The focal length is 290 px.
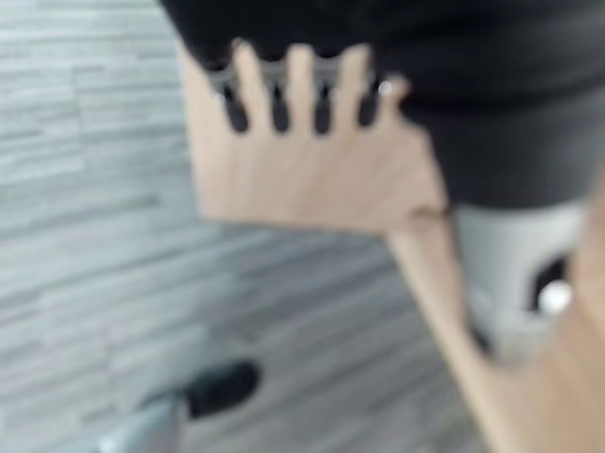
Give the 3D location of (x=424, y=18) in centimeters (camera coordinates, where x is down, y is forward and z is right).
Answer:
(-4.3, 5.7, 2.2)

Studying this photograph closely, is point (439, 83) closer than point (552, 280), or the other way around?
point (439, 83)

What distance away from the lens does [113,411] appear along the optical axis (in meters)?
0.375

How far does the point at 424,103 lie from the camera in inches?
2.80

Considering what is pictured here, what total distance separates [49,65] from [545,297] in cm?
81.9

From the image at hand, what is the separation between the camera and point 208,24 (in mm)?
74

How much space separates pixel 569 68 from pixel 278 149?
0.270 meters

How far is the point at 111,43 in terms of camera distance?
60.7 centimetres

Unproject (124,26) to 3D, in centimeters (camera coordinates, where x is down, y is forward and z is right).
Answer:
(-46.8, 63.3, -39.6)

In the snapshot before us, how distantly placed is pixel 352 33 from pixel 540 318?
0.111m

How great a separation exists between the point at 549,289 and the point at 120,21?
881 millimetres

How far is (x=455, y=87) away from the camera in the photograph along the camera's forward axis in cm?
6.3

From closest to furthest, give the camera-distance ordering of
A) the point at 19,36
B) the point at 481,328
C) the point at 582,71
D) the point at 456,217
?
the point at 582,71 → the point at 456,217 → the point at 481,328 → the point at 19,36

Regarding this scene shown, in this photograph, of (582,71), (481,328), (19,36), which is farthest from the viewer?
(19,36)

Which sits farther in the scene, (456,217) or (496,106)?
(456,217)

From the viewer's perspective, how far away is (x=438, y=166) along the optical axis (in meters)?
0.083

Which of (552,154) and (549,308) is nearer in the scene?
(552,154)

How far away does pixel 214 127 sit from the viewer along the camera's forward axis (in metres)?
0.278

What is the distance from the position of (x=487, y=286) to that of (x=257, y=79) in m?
0.218

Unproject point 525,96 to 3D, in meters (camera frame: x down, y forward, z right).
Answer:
(-0.029, 0.057, 0.042)

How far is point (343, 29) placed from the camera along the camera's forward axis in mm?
67

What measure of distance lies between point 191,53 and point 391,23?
0.058 meters

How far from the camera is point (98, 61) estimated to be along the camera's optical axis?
1.914ft
